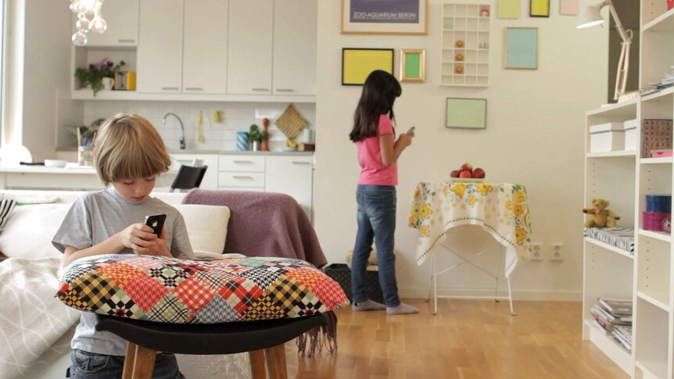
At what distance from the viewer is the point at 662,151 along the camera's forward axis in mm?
2604

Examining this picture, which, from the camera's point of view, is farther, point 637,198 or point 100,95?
point 100,95

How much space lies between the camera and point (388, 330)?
3.54m

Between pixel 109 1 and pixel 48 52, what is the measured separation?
29.6 inches

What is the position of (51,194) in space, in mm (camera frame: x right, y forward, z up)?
(-1224, 3035, -20)

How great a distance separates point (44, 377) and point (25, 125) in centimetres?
436

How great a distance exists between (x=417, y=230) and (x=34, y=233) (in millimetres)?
2439

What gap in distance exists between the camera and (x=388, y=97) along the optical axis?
392 cm

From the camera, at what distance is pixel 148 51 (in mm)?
6547

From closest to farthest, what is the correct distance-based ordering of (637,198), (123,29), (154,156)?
(154,156), (637,198), (123,29)

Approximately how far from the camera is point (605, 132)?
127 inches

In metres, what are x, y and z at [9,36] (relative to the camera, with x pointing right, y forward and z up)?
(-2.66, 5.77, 1.25)

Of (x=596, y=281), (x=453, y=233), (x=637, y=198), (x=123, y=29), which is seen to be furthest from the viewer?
(x=123, y=29)

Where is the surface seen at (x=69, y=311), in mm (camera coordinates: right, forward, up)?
(-770, 2037, -351)

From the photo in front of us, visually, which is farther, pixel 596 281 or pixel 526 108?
pixel 526 108

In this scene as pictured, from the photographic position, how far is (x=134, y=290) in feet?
3.18

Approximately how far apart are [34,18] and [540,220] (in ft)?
14.4

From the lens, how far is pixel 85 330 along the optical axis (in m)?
1.36

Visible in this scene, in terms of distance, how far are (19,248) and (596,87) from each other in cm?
354

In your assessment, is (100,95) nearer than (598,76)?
No

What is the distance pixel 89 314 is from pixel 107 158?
1.07ft

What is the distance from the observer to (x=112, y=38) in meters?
6.55

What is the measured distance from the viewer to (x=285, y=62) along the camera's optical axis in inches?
256
